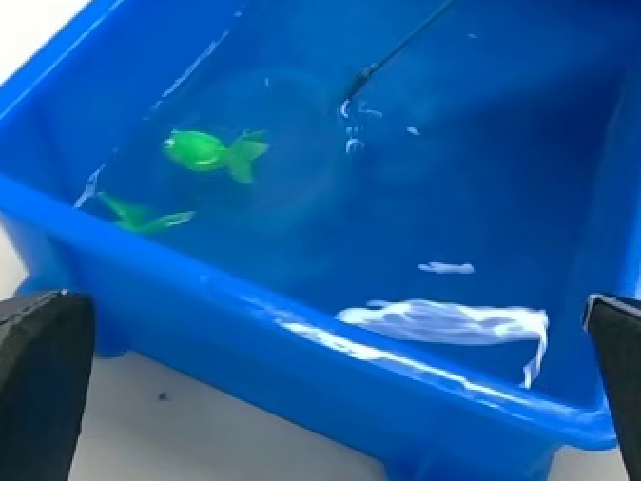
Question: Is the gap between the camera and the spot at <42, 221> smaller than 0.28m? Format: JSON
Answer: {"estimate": true}

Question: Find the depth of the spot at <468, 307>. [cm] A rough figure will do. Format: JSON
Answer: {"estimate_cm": 25}

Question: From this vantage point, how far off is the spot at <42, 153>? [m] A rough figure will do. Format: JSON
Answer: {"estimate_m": 0.24}

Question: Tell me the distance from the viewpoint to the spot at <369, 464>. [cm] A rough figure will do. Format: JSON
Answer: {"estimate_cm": 23}

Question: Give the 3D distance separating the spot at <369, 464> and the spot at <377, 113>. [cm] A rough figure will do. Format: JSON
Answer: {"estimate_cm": 14}

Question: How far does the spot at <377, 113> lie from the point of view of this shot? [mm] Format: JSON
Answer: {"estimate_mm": 305}

